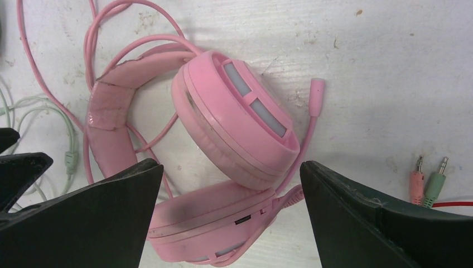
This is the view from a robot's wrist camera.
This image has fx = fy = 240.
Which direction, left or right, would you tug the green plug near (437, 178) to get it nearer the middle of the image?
Left.
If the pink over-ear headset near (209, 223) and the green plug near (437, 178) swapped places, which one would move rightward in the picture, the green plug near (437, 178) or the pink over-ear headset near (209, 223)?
The pink over-ear headset.
